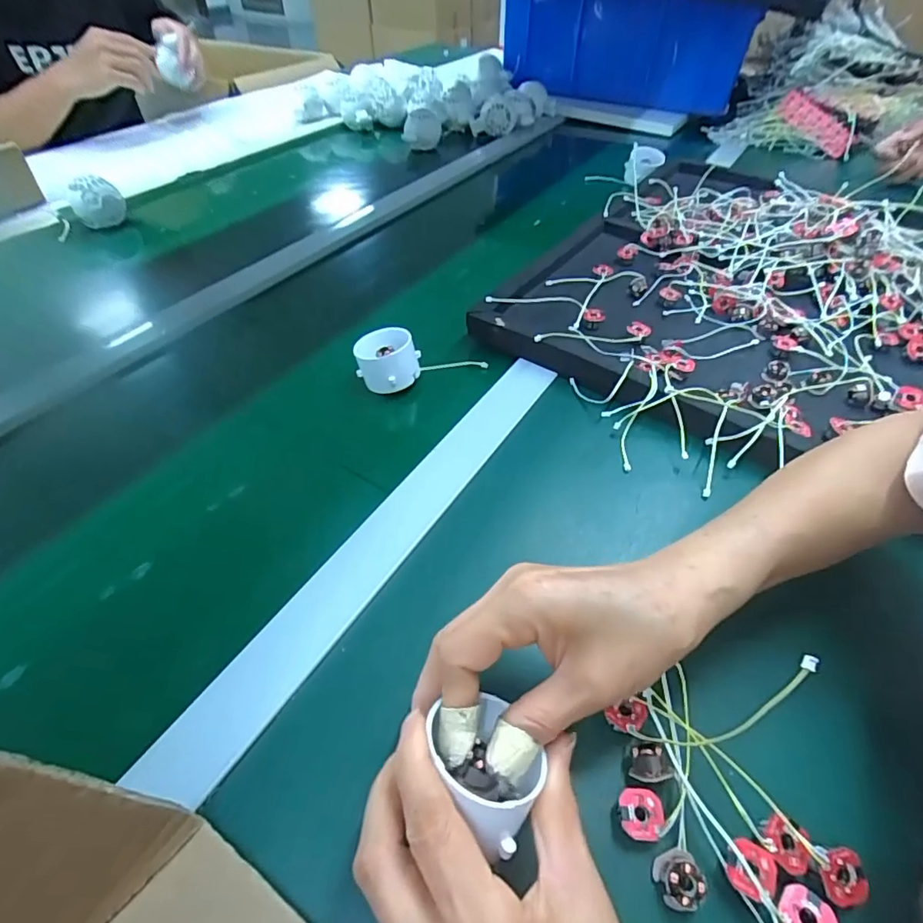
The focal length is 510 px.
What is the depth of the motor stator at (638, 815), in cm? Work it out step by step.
Edges: (641, 787), (641, 842)
Actual span: about 2.5 cm
Apparent span = 842 - 787 = 55 px
Distance from the camera = focal length * actual span / apparent span = 510 * 2.5 / 55 = 23.2 cm
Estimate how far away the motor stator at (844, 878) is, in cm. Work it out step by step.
Edges: (844, 847), (844, 909)
Actual span: about 2.6 cm
Apparent span = 909 - 847 = 62 px
Distance from the camera = focal length * actual span / apparent span = 510 * 2.6 / 62 = 21.4 cm
